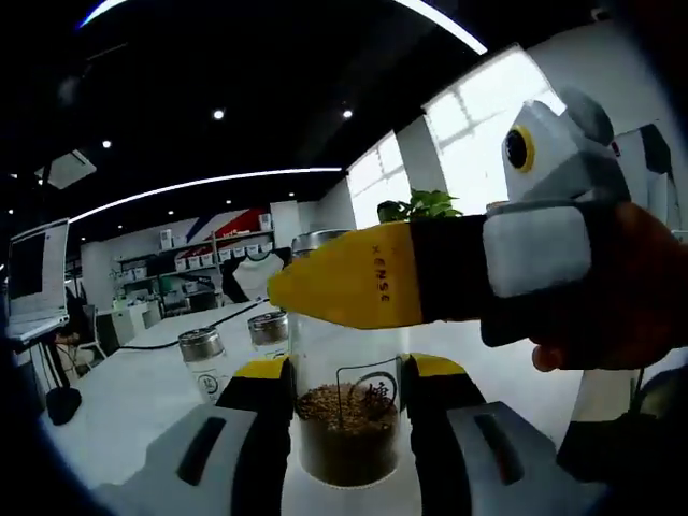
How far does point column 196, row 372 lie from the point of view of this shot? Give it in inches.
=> About 5.8 inches.
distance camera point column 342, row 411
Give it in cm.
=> About 7.6 centimeters.
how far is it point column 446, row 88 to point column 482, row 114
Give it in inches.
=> About 23.9 inches.
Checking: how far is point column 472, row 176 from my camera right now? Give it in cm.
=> About 221.3 centimeters.
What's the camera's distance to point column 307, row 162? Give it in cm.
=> About 418.1 centimeters.
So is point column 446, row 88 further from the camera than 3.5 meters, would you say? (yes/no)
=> No.
